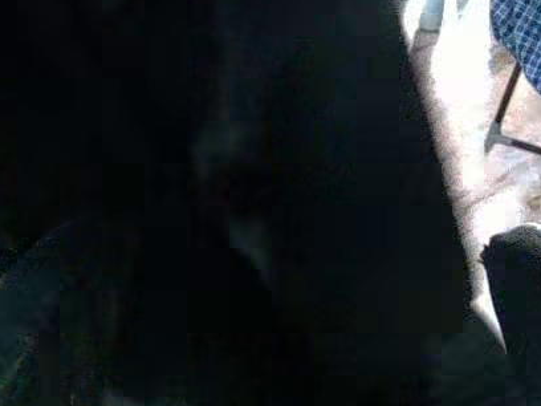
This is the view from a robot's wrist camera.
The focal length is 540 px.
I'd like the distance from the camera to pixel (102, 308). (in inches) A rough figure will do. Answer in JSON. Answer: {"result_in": 3}
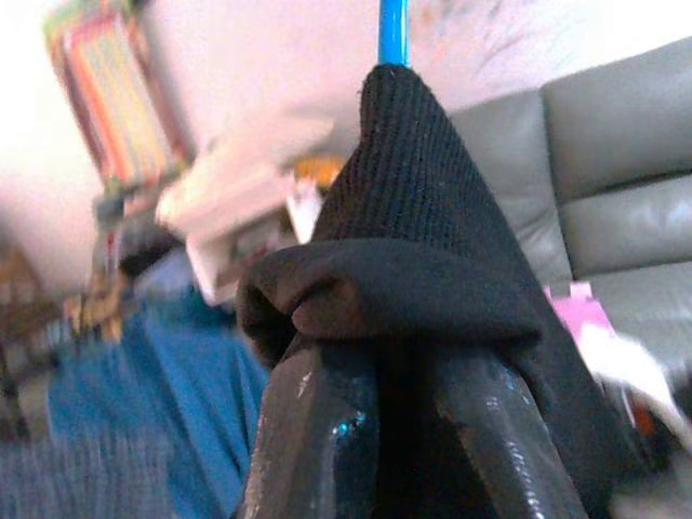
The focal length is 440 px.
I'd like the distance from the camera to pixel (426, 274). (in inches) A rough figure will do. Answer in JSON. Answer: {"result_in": 3}
